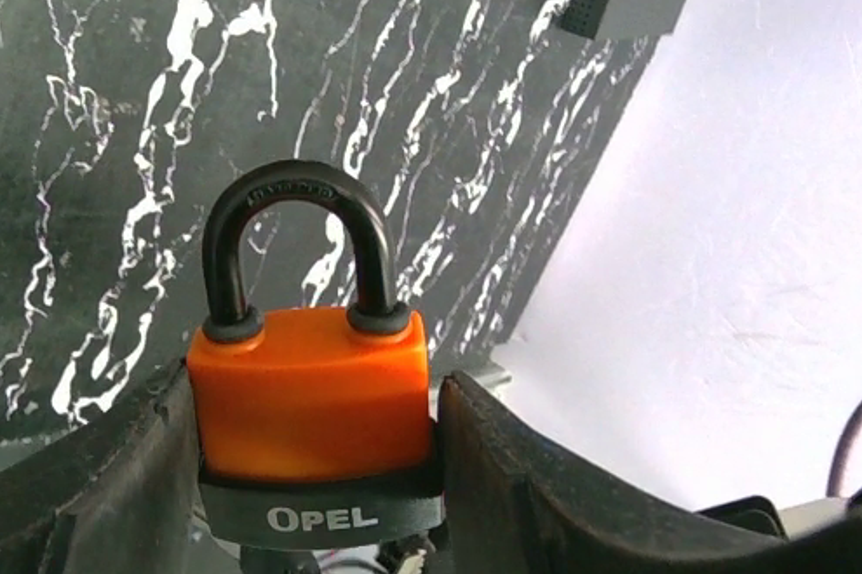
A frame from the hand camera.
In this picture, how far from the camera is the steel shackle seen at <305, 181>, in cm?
12.0 centimeters

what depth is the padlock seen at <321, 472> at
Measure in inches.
5.1 inches

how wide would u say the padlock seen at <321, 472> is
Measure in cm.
4.1 centimeters

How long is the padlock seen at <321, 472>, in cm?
6.8 centimeters

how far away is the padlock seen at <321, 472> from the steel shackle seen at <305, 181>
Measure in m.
0.050 meters

